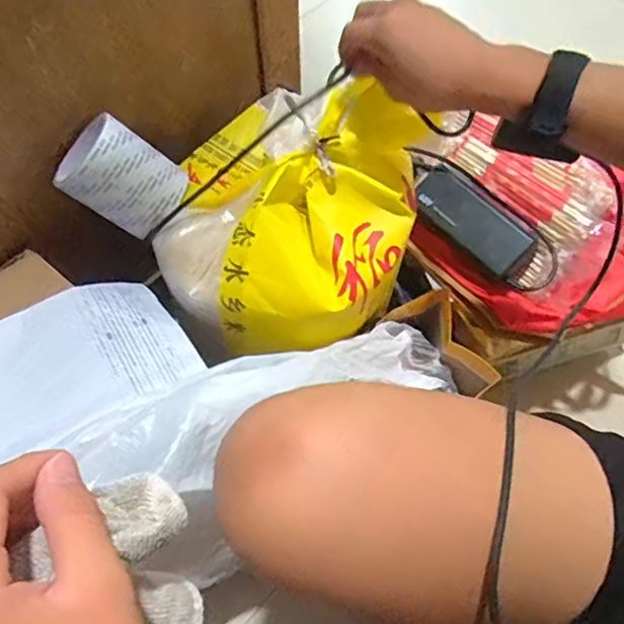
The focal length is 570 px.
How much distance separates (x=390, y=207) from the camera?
0.55 meters

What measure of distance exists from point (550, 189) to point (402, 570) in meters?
0.54

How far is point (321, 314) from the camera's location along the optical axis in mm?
544

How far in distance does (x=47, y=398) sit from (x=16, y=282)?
146 millimetres

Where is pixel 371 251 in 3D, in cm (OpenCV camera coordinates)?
(5.7, -5.8, 55.0)

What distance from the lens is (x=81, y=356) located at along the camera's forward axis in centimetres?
56.9

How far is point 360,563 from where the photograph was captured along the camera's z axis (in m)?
0.32

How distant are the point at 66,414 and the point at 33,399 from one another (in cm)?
3.8

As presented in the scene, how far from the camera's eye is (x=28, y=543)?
22.8cm

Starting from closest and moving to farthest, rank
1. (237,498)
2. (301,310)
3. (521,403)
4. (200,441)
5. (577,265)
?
(237,498)
(200,441)
(301,310)
(577,265)
(521,403)

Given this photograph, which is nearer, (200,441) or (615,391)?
(200,441)

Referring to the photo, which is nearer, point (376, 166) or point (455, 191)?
point (376, 166)

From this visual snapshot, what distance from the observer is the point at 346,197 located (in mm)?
555

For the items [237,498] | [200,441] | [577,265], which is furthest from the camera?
[577,265]

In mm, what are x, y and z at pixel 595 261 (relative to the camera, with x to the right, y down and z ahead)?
(337, -60, 684)

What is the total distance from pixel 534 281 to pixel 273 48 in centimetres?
43.6

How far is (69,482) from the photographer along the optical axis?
23.2cm

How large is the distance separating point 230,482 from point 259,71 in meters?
0.58

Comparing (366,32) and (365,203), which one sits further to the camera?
(365,203)

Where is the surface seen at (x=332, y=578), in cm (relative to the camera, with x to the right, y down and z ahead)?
(1.1, 14.6, 31.3)

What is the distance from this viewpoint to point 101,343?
573mm

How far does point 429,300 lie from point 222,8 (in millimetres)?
407

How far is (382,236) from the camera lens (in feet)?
1.84
